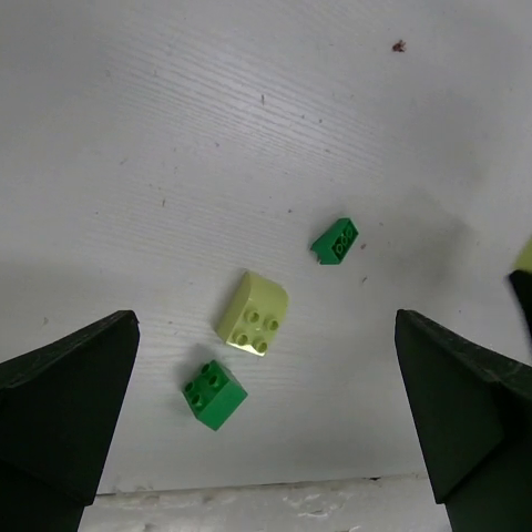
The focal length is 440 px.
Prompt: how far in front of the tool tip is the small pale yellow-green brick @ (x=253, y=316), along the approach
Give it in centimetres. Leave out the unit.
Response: 7.3

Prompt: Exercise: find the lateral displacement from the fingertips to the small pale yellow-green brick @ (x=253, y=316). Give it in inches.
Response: 0.4 left

